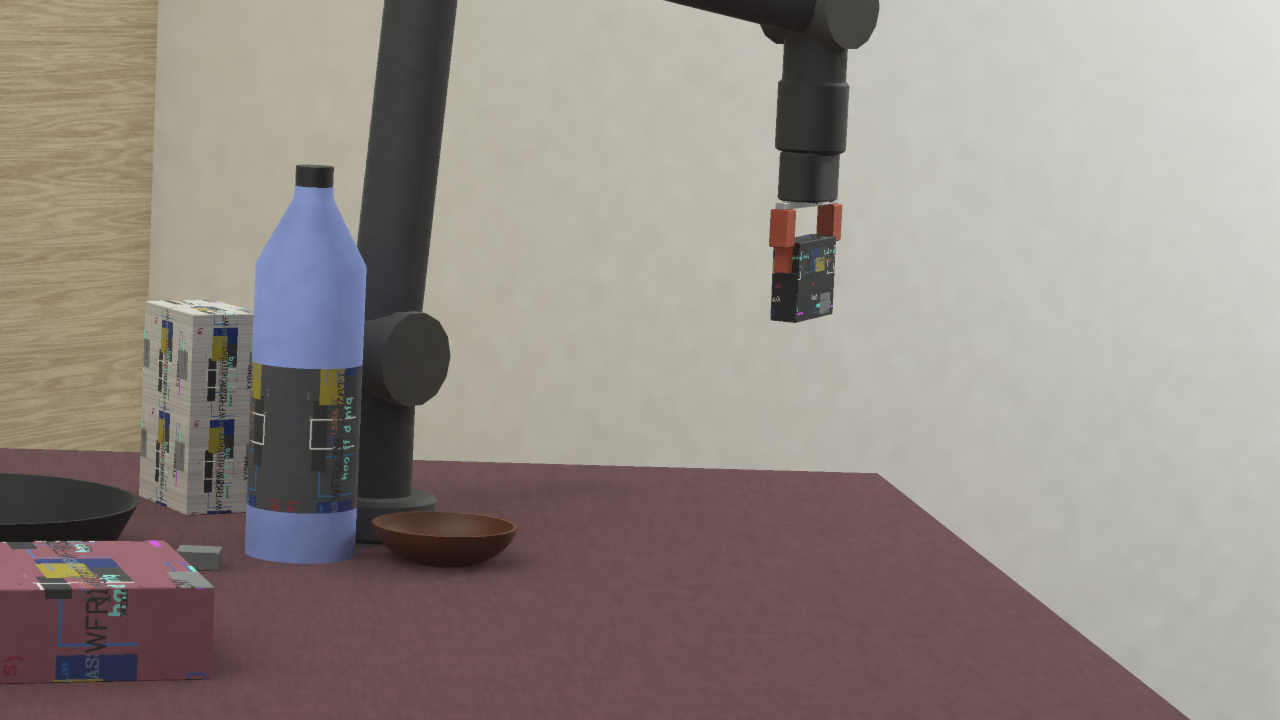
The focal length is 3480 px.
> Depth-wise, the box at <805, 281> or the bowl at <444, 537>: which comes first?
bowl
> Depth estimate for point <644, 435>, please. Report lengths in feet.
18.6
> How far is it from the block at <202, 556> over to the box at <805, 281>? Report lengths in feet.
2.5
